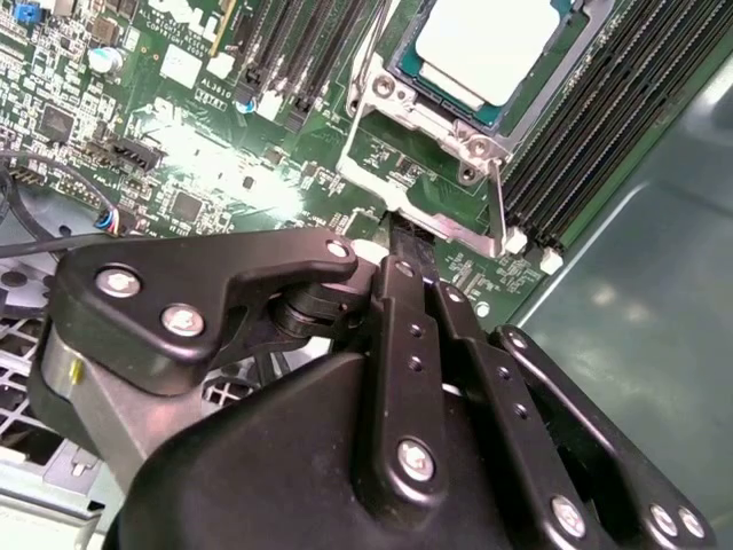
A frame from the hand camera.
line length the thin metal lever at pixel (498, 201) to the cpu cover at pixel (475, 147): 1.0 in.
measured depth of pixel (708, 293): 5.7 in.
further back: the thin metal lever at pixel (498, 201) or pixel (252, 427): The thin metal lever at pixel (498, 201).
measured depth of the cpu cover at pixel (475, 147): 7.4 in.
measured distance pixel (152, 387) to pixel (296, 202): 5.6 in.
